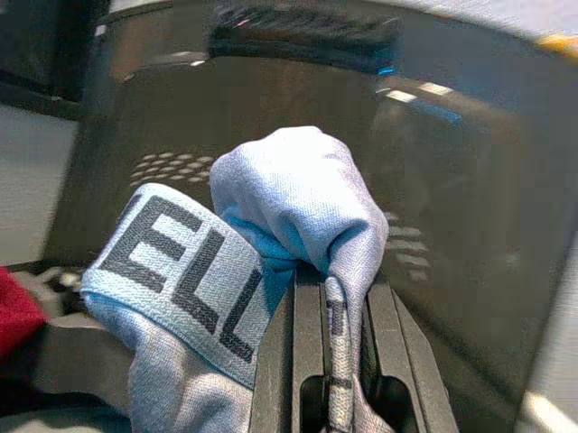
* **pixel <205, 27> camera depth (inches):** 13
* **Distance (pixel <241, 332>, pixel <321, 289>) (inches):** 1
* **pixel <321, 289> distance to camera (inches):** 3
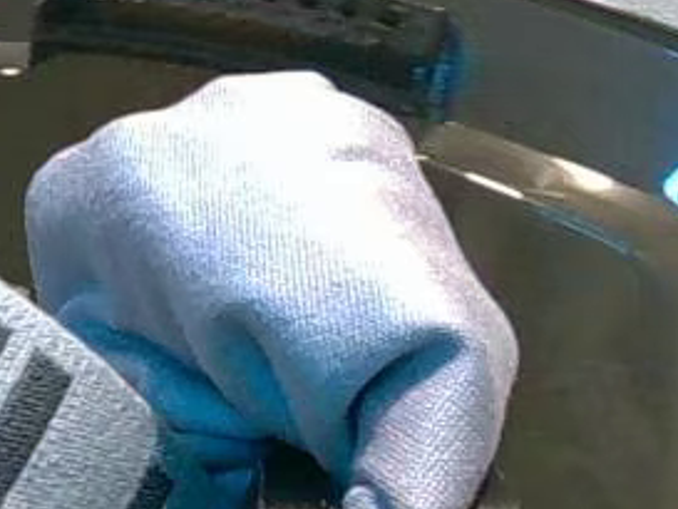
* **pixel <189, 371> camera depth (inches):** 4
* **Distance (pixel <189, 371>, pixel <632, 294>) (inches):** 9
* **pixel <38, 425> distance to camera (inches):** 4
